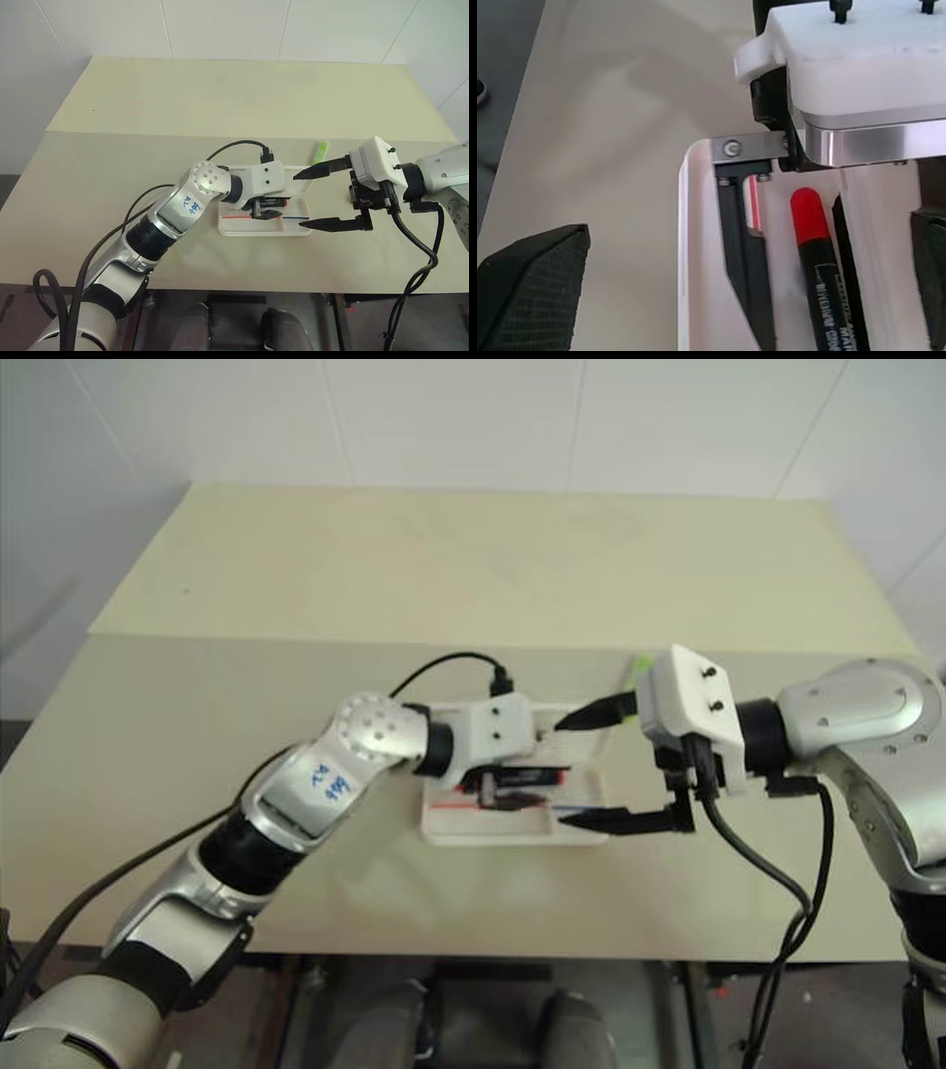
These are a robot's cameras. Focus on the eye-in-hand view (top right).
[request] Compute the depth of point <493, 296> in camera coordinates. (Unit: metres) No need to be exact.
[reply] 0.07
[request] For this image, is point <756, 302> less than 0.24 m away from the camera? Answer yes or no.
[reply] yes
